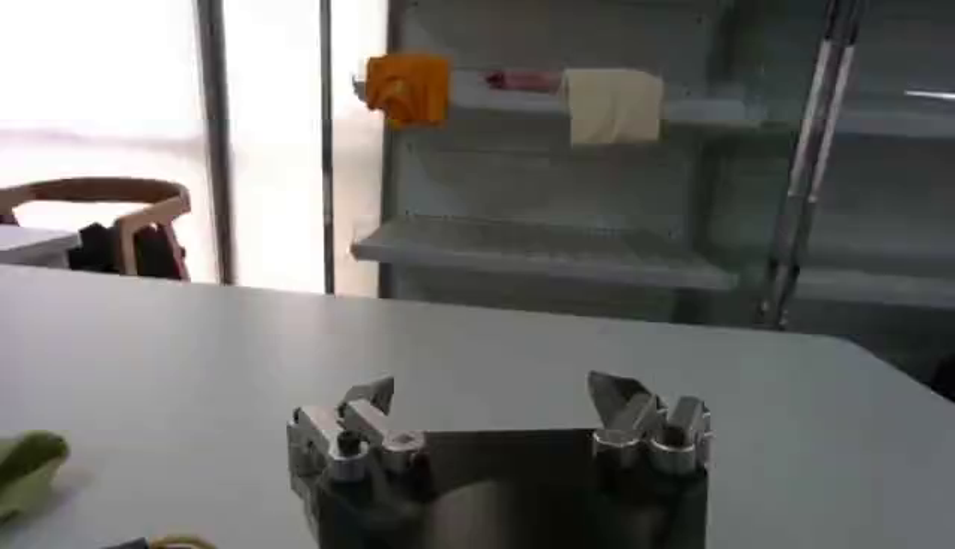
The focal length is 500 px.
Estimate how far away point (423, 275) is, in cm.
156.6
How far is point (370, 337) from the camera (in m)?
0.518
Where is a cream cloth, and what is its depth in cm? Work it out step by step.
Pixel: (615, 96)
Edges: (569, 106), (661, 106)
Size in pixels = 661 - 569 = 92 px
Actual size: about 19.6 cm
Depth = focal length * actual size / size in pixels = 500 * 19.6 / 92 = 106.5 cm
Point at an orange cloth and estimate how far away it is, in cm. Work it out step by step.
Pixel: (409, 76)
Edges: (366, 91), (448, 91)
Size in pixels = 448 - 366 = 82 px
Actual size: about 18.4 cm
Depth = focal length * actual size / size in pixels = 500 * 18.4 / 82 = 112.2 cm
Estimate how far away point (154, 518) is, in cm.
26.9
